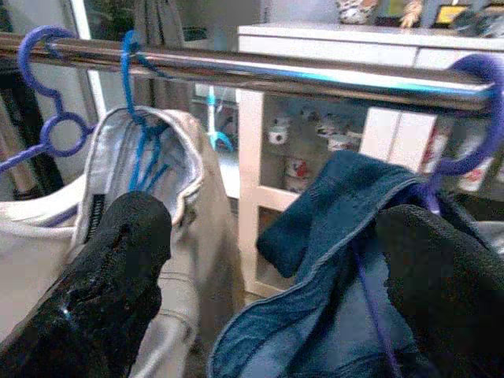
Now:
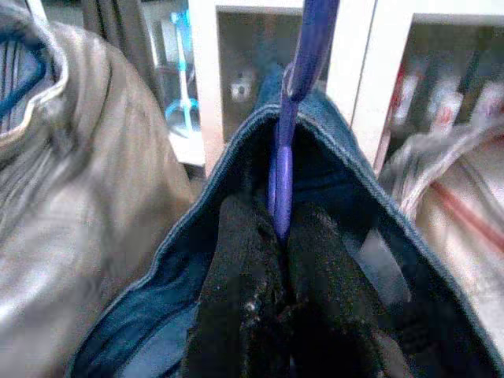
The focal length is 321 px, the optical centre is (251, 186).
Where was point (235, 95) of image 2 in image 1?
[273, 142]
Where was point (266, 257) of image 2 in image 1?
on the gripper
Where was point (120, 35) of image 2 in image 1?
hidden
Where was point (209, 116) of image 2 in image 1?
[248, 160]
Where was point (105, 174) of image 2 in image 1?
[195, 233]
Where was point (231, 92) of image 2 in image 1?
[269, 139]
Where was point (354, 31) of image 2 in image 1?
hidden
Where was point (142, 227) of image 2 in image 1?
[213, 276]
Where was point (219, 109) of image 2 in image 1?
[257, 152]
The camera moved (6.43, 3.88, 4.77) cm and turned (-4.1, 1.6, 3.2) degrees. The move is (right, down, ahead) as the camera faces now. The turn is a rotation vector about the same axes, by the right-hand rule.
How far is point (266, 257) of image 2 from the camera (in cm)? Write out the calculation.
In image 1: it moves with the camera, so can't triangulate
Depth by eye ≈ 6.5 cm
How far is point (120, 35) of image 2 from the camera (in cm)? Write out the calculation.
In image 1: hidden, so can't triangulate
Depth by eye ≈ 102.7 cm
